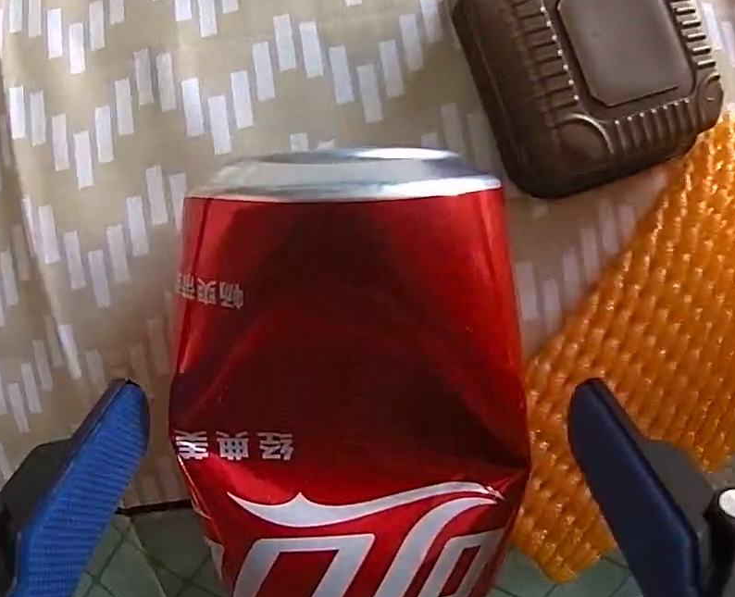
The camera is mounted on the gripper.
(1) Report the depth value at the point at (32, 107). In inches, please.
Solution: roughly 5.6 in
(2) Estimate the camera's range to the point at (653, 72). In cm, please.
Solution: roughly 12.2 cm
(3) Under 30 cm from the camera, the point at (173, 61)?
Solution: yes
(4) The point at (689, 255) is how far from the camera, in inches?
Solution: roughly 5.4 in
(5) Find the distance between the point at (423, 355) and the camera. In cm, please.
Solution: roughly 10.1 cm
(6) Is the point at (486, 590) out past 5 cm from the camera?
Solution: yes
